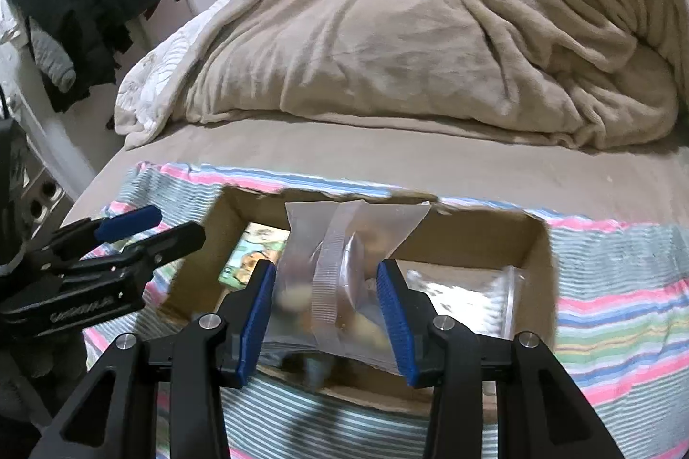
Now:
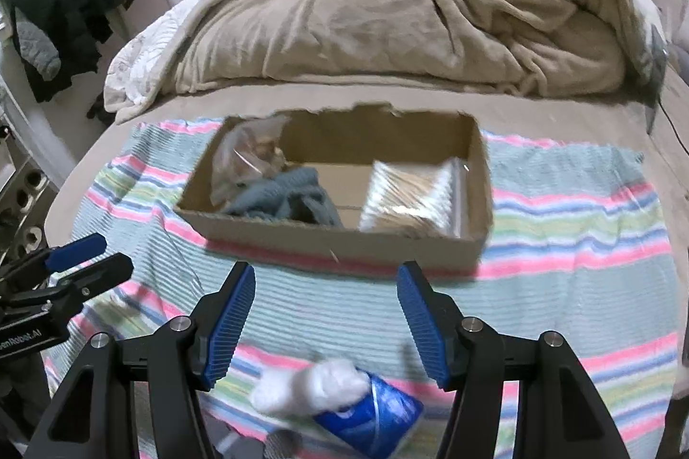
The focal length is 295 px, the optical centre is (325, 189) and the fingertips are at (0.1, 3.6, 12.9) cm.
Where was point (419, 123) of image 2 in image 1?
[471, 222]
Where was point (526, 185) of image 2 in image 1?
[581, 281]
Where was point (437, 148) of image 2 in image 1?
[490, 251]
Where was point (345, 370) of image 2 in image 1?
out of view
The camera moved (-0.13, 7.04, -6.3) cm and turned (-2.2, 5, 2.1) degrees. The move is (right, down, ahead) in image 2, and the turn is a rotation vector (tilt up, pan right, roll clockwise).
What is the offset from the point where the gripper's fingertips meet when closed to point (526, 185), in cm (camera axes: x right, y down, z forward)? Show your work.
Match in image 1: (581, 281)
Lens distortion: too large to triangulate
Estimated depth ≈ 25.4 cm
Right of the camera ≈ 20.9 cm
Down from the camera ≈ -0.4 cm
From the fingertips = (right, down, depth) - fingertips = (20.9, -0.4, 25.4) - (0.1, 3.6, 12.9) = (20.8, -4.0, 12.5) cm
Between the fingers? no
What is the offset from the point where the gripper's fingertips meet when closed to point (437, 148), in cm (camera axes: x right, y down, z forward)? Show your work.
Match in image 1: (490, 251)
Lens distortion: too large to triangulate
Estimated depth ≈ 25.8 cm
Right of the camera ≈ 10.4 cm
Down from the camera ≈ -3.8 cm
From the fingertips = (right, down, depth) - fingertips = (10.4, -3.8, 25.8) - (0.1, 3.6, 12.9) = (10.3, -7.4, 12.9) cm
Between the fingers? no
